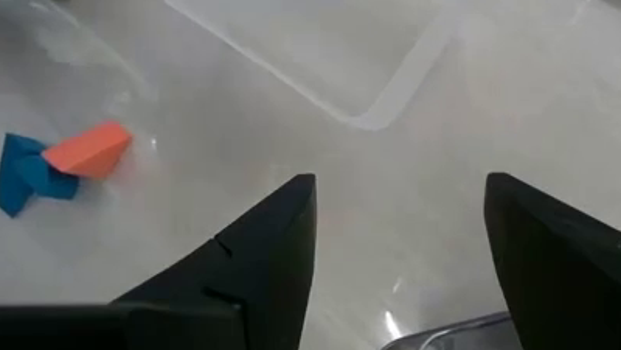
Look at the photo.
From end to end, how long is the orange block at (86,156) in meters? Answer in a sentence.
The longest measurement of the orange block at (86,156) is around 0.055m.

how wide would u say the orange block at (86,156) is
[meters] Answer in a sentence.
The real width of the orange block at (86,156) is roughly 0.037m.

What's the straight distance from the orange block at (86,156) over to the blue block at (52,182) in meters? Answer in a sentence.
The 3D distance between the orange block at (86,156) and the blue block at (52,182) comes to 0.038m.

